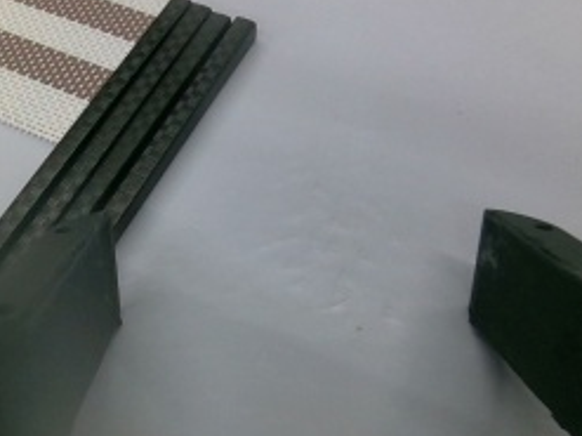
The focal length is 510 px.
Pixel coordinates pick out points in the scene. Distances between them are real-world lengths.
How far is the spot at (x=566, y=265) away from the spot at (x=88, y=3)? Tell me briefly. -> ~13.7 centimetres
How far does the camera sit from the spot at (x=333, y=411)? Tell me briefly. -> Roughly 9.5 centimetres.
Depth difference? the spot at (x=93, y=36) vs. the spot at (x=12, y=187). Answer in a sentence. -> It's 2.3 centimetres deeper.
